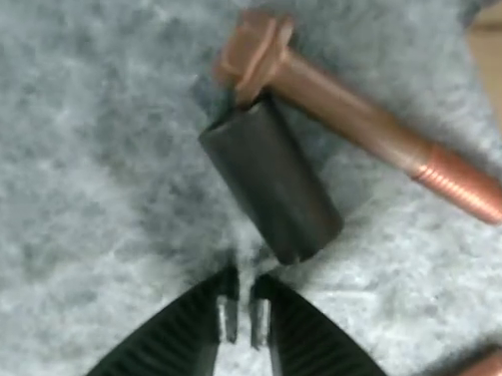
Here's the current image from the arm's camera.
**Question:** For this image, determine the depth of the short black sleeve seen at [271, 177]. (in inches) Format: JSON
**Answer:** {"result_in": 3.5}

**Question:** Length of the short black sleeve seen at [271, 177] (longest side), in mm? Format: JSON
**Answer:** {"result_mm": 35}

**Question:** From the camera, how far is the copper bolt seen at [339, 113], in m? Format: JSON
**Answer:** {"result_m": 0.084}

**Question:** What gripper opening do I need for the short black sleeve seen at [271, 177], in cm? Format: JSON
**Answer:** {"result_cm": 1.7}

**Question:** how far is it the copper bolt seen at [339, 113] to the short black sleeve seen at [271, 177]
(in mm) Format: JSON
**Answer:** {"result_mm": 18}

